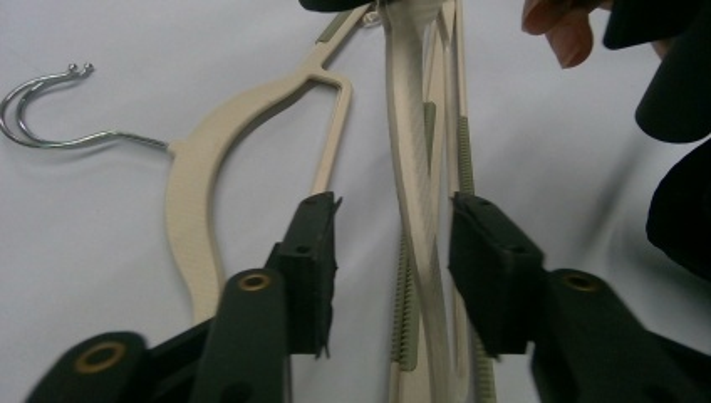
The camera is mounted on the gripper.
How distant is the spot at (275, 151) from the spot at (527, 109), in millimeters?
168 mm.
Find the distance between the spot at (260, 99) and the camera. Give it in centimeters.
19.7 cm.
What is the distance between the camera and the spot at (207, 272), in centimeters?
14.7 cm.
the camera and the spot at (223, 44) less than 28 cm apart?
Yep.
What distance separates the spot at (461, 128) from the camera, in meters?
0.218 m.
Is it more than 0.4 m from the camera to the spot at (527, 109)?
Nope.
